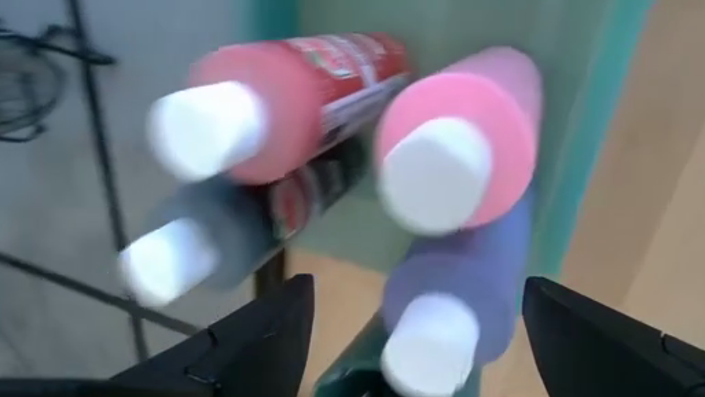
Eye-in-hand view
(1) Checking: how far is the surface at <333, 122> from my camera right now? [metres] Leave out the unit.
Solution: 0.174
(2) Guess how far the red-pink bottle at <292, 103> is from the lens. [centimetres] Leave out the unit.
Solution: 15.3
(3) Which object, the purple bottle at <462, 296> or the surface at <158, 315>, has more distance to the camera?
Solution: surface at <158, 315>
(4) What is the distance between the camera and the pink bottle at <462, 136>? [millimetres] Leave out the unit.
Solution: 117
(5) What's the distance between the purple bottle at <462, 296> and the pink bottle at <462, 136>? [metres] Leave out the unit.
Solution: 0.057
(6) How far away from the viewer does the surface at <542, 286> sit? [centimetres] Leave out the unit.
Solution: 9.6
